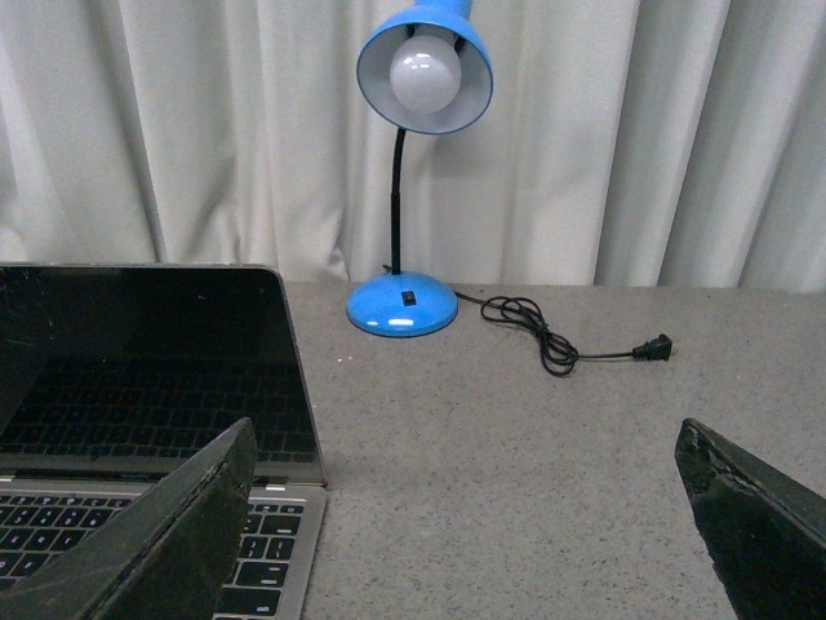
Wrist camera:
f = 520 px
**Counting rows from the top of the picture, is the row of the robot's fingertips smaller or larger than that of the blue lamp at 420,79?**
larger

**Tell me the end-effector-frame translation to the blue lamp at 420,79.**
0.4 cm to the left, 2.8 cm up, 37.8 cm forward

